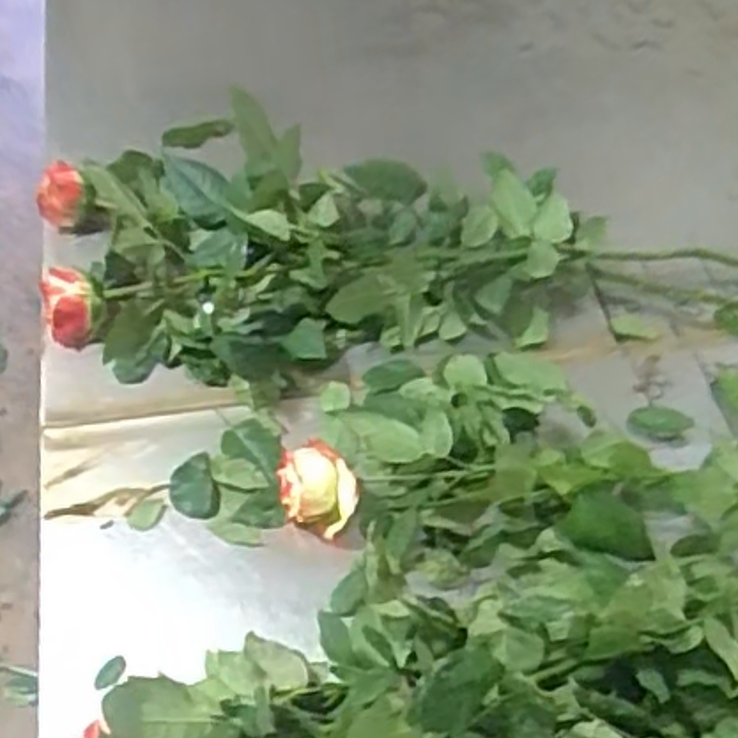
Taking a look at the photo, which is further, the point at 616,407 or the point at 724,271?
the point at 724,271

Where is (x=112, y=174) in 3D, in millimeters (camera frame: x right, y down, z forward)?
(-205, -155, 796)

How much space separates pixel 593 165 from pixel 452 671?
51.1 centimetres

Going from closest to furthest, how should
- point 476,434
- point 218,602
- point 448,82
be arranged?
point 218,602 → point 476,434 → point 448,82

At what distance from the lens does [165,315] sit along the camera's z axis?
75.0cm

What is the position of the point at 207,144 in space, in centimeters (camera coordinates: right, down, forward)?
(-13.4, -18.6, 83.4)

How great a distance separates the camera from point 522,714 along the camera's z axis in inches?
20.94

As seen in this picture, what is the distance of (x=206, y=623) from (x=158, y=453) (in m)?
0.131

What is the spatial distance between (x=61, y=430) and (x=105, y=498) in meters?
0.068

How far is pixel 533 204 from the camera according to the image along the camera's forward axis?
0.827 metres

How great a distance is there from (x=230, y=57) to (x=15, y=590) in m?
0.821

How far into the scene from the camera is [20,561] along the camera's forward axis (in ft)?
4.634

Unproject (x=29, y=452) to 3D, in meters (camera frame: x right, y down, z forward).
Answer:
(-0.523, 0.128, 1.509)

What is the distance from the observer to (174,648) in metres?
0.626

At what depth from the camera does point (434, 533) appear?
65.6cm

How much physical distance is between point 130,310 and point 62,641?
0.831 ft

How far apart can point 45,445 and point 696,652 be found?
1.496 ft

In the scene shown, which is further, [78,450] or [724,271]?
[724,271]

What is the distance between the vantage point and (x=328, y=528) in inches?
26.09

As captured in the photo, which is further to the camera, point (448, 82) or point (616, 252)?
point (448, 82)

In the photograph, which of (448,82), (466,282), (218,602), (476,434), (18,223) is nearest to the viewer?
(218,602)

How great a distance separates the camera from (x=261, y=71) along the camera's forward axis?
148.7 centimetres

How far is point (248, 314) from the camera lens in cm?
78.9
